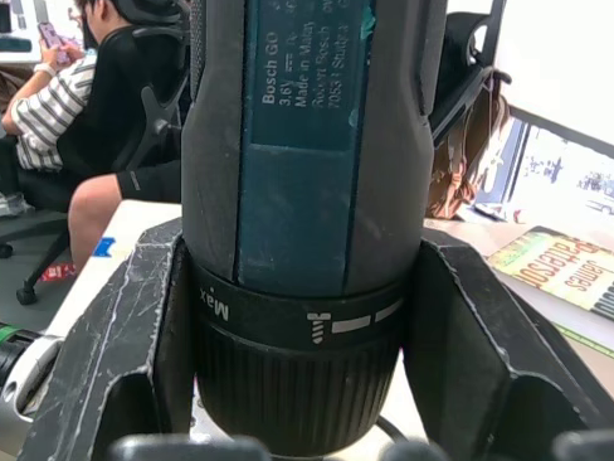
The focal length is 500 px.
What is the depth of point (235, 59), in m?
0.06
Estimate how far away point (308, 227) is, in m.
0.07
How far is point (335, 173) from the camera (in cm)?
6.3
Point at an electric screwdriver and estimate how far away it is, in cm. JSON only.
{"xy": [306, 135], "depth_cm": 6.2}
